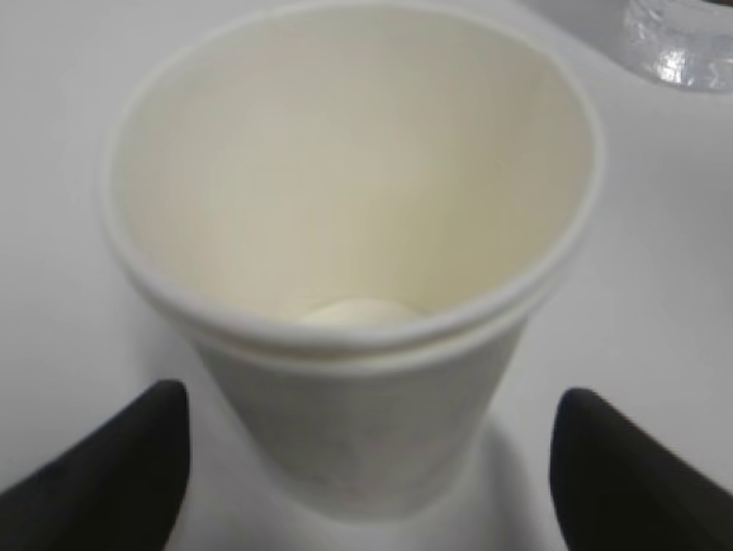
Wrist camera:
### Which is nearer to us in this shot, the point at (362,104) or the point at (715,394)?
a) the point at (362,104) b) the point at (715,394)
a

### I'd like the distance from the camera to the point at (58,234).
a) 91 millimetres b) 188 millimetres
b

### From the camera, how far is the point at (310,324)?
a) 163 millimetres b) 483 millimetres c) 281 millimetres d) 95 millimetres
a

